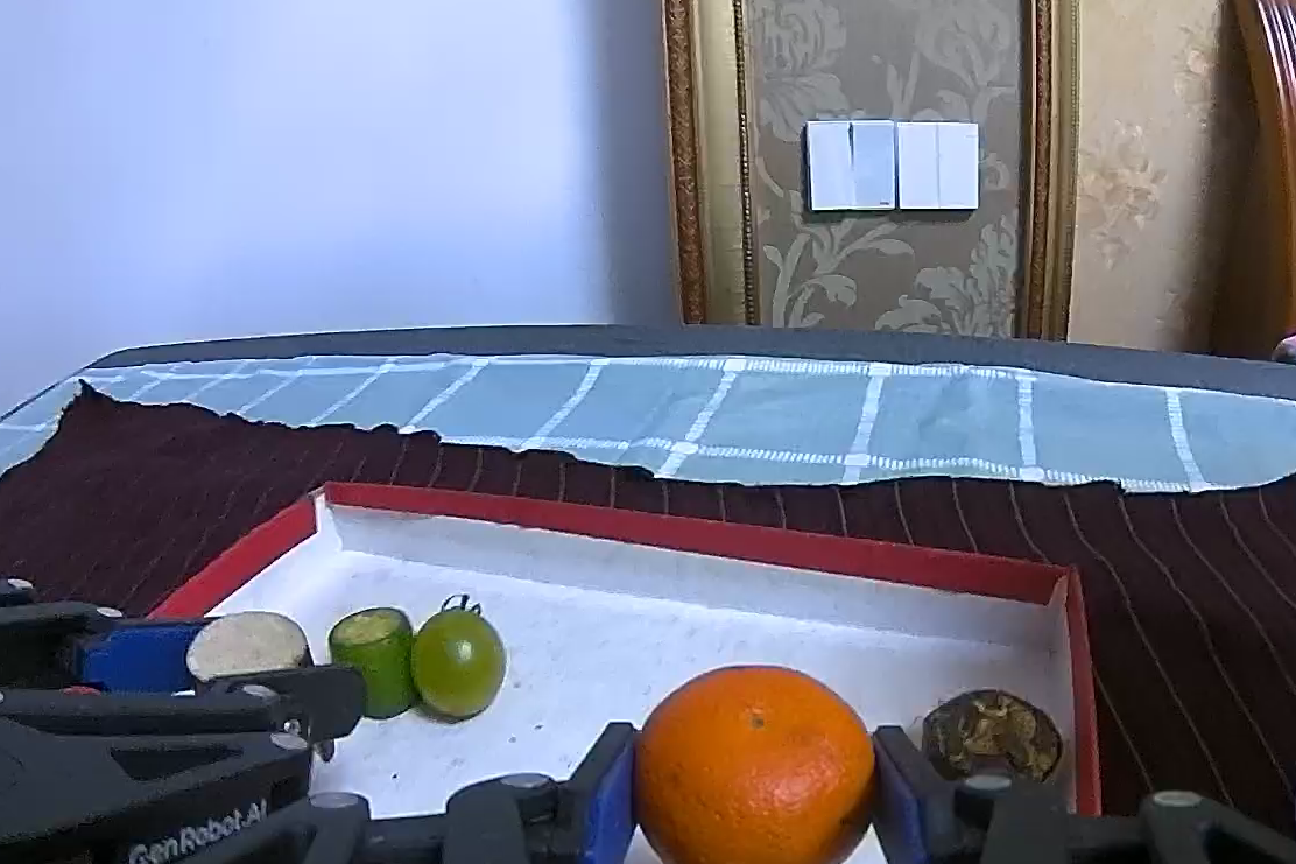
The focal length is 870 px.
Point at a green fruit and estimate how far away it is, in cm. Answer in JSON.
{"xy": [455, 646], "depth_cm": 26.5}
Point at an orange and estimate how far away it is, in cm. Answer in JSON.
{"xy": [753, 767], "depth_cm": 12.0}
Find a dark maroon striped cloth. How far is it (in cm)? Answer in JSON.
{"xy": [1225, 604], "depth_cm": 31.0}
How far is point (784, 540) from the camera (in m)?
0.31
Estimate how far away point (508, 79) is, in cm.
81.1
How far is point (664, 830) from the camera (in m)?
0.12
